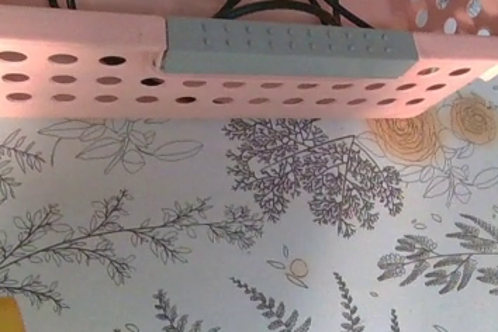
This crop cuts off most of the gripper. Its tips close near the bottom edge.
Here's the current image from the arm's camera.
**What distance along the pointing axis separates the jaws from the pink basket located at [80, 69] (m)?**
0.094 metres more.

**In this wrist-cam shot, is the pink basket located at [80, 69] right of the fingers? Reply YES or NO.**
NO

